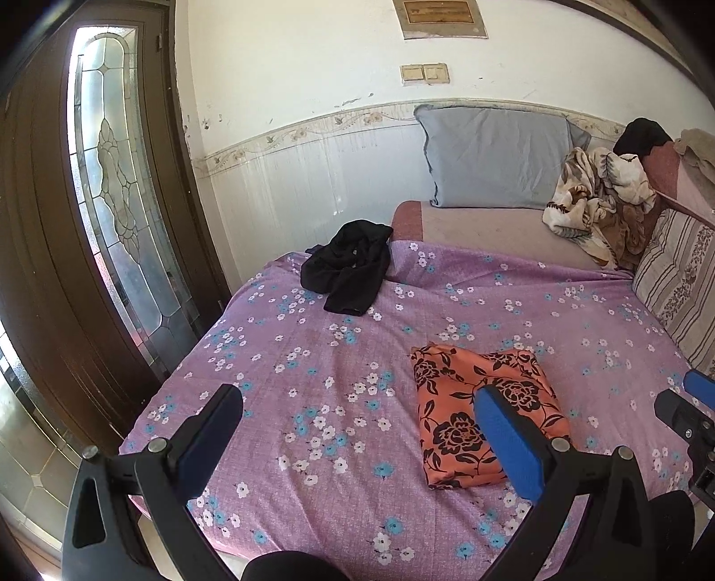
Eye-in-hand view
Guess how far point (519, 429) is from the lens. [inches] 3 in
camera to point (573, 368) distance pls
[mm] 419 mm
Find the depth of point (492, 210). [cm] 77 cm
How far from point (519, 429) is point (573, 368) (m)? 0.53 m
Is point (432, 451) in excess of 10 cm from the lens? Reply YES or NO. YES
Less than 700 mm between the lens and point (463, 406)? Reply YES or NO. YES
